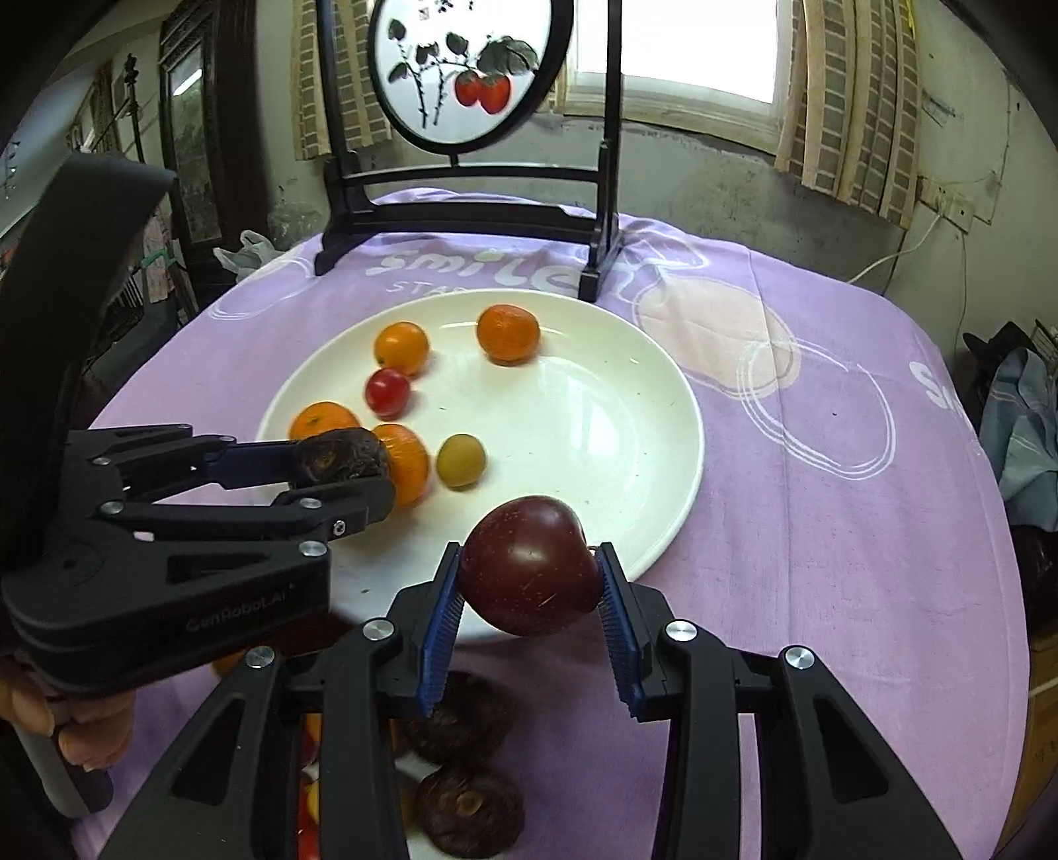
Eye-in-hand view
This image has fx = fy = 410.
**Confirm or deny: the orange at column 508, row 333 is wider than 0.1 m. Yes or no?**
No.

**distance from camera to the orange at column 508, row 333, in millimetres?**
~260 mm.

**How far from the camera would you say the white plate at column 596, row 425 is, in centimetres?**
~23.8 cm.

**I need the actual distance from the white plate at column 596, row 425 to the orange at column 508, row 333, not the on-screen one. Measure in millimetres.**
~85 mm.

